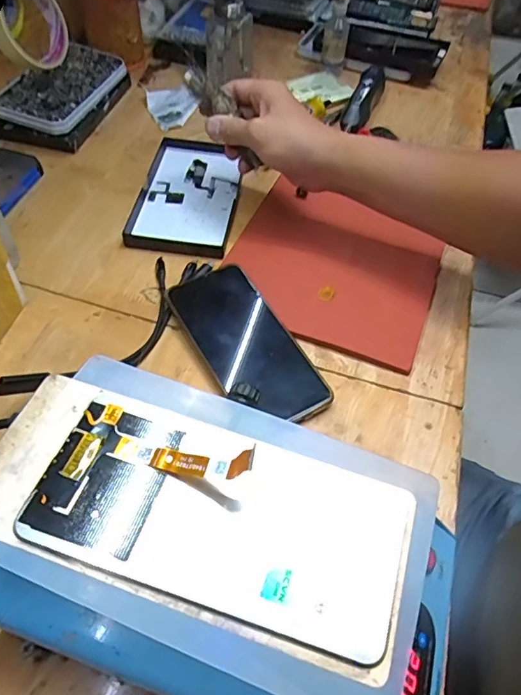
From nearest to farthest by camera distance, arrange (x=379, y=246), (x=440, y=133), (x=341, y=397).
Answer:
(x=341, y=397)
(x=379, y=246)
(x=440, y=133)

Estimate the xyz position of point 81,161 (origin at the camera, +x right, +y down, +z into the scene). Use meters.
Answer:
(-0.203, -0.210, 0.578)

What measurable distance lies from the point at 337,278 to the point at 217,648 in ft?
1.178

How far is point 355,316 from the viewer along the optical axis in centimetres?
46.0

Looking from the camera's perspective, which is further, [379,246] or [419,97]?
[419,97]

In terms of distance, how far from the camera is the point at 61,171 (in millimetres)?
564

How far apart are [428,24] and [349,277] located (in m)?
0.510

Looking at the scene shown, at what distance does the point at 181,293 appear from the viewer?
0.452 m

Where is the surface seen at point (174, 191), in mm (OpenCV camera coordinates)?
(-94, -171, 557)

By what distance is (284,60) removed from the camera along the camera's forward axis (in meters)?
0.748

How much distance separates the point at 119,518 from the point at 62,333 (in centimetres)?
26.6

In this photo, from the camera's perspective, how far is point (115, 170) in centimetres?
57.4

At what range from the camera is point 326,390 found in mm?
411

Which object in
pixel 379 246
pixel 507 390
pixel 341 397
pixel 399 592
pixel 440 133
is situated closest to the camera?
pixel 399 592

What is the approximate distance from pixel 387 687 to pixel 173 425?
0.137 m

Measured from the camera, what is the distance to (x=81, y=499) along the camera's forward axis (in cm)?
21.7

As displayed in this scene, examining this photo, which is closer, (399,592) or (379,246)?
(399,592)

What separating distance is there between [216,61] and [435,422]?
55.9cm

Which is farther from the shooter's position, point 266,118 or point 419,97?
point 419,97

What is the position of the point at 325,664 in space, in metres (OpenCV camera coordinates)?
(0.025, 0.119, 0.187)

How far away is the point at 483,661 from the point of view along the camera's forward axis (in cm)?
38.3

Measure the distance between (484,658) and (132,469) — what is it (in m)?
0.336

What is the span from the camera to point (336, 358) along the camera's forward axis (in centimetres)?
44.0
